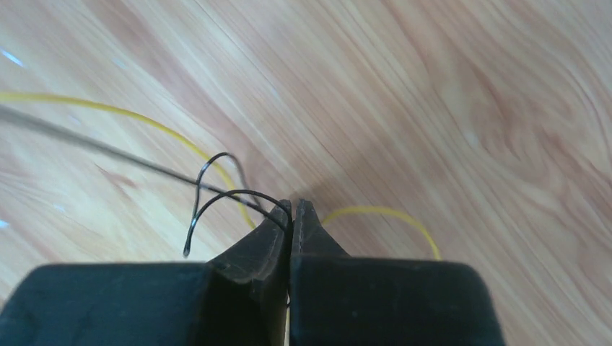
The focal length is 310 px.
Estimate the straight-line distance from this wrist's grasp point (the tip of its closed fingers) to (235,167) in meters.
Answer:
0.034

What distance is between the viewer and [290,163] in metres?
0.148

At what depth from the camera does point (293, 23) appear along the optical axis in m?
0.128

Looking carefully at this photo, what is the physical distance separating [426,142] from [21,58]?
194 mm

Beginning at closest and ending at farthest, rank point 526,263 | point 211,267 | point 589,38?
point 211,267, point 589,38, point 526,263

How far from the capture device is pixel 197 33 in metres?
0.134

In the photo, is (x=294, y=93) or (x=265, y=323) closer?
(x=265, y=323)

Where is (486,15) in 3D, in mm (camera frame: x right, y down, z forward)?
(71, -60, 119)

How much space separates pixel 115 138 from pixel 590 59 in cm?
21.0

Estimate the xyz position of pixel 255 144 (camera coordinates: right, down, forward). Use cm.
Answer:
(-2.3, -1.3, 14.7)

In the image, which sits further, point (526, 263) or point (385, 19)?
point (526, 263)

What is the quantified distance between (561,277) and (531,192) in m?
0.050

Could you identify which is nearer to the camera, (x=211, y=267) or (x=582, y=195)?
(x=211, y=267)

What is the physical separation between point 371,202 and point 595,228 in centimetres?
10.2

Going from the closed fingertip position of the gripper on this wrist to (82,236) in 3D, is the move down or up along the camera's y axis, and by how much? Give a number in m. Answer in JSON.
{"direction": "down", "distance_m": 0.020}

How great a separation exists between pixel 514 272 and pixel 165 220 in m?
0.182

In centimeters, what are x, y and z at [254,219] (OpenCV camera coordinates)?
(-2.5, 2.5, 16.0)

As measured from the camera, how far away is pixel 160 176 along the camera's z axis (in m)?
0.159

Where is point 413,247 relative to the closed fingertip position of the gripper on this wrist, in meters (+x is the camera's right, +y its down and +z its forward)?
(0.061, 0.020, 0.005)

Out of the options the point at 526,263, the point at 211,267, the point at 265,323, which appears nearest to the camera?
the point at 211,267

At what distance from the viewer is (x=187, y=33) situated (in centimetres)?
13.4

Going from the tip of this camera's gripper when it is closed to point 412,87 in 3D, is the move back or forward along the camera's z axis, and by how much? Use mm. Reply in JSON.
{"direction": "back", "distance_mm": 19}

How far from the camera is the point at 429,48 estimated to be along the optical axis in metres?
0.125

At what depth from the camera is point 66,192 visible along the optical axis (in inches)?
6.65

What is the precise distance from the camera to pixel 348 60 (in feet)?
0.426

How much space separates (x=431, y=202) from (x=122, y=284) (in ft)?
0.455

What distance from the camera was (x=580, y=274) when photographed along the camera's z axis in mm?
148
